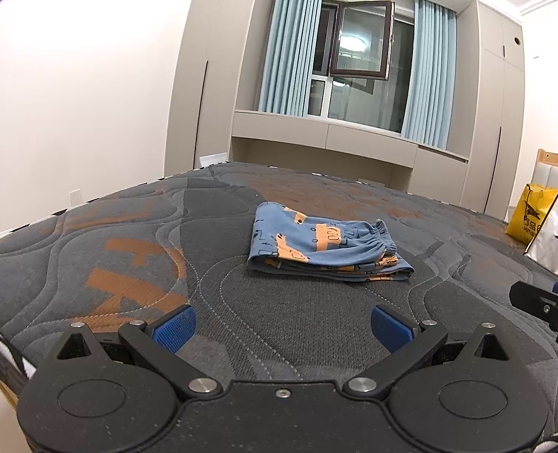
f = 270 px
[request] is the point at (152, 284) more distant from the lens than the point at (266, 93)
[reply] No
[request] So how far away from us is the point at (341, 85) in this picture?
[reply] Roughly 8.2 ft
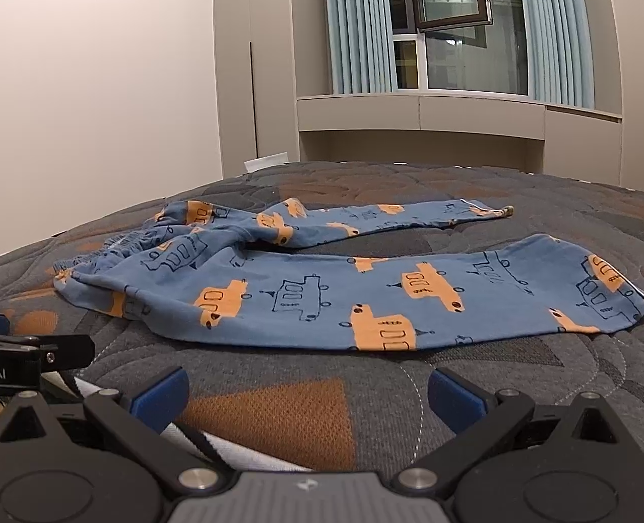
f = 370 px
[request] is the point at (467, 119) more distant from the lens than the point at (13, 285)
[reply] Yes
[request] So how far away from us is the point at (504, 11) in this picture?
[reply] Roughly 7.1 ft
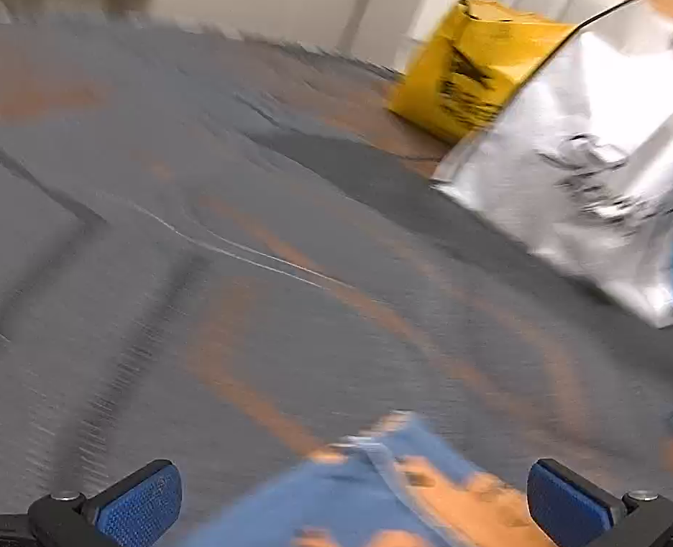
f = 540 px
[request] is the point at (301, 11) more distant from the lens than the point at (341, 238)
[reply] Yes
[request] So how far away from us is the point at (127, 187) in this picture?
[reply] Roughly 1.4 ft
